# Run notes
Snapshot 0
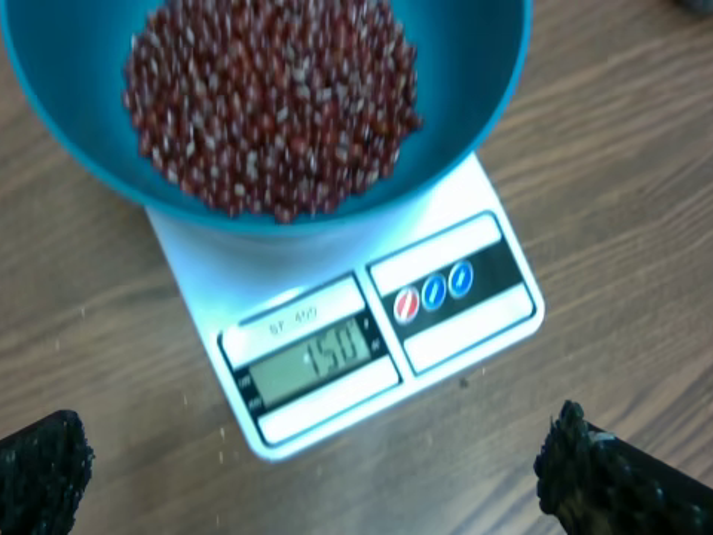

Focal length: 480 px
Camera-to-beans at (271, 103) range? 186 millimeters.
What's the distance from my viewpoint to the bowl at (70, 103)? 156 millimeters.
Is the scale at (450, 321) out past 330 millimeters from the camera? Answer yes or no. No.
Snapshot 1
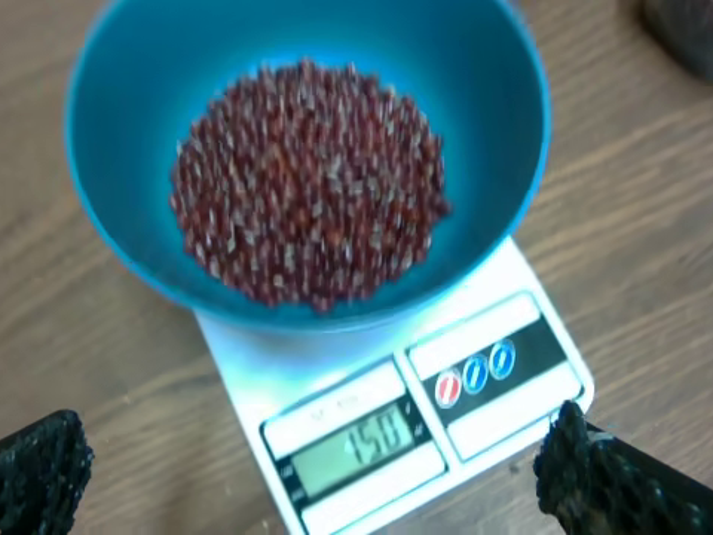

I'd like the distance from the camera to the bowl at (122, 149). 186 millimeters.
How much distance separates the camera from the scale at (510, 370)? 226 millimeters.
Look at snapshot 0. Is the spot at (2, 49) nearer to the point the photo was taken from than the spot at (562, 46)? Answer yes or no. Yes.
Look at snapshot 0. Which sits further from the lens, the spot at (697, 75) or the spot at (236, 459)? The spot at (697, 75).
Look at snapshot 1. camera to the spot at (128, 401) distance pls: 228 millimeters.
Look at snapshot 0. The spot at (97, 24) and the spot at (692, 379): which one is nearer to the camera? The spot at (97, 24).
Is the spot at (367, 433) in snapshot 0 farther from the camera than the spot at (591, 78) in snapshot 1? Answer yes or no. No.
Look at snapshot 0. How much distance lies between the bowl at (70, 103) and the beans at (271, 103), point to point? 71 millimeters.
